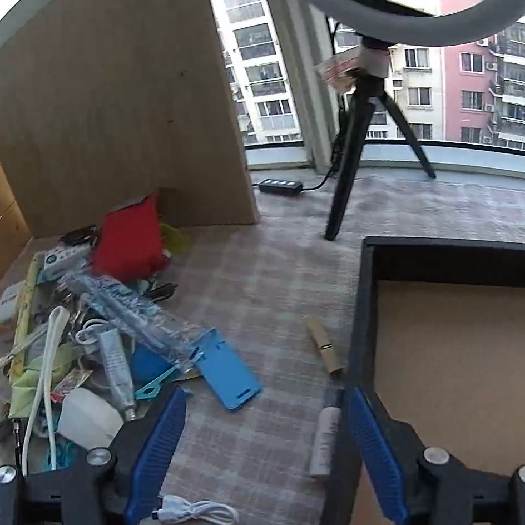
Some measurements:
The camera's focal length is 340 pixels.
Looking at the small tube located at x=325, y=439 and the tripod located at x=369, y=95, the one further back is the tripod.
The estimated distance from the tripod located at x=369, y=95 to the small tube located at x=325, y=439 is 318 millimetres.
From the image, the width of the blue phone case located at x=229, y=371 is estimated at 38 millimetres.
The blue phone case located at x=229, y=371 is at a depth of 298 millimetres.
